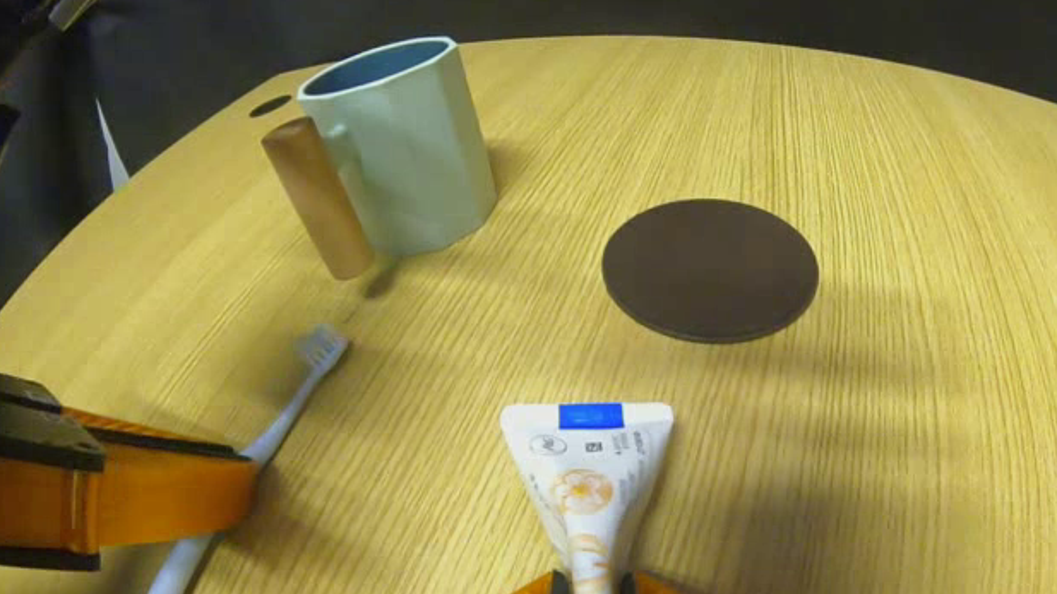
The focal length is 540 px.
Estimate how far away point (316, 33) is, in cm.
51.5
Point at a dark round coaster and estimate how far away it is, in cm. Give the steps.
Pixel: (706, 262)
Edge pixels: (603, 270), (818, 270)
Apparent size = 818 - 603 = 215 px
Real size ≈ 9.8 cm
Depth = focal length × real size / apparent size = 540 × 9.8 / 215 = 24.6 cm
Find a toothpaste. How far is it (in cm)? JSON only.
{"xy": [585, 445], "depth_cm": 16.2}
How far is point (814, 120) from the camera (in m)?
0.32
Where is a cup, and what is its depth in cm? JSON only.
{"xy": [386, 103], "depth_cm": 20.1}
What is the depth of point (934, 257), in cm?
22.8
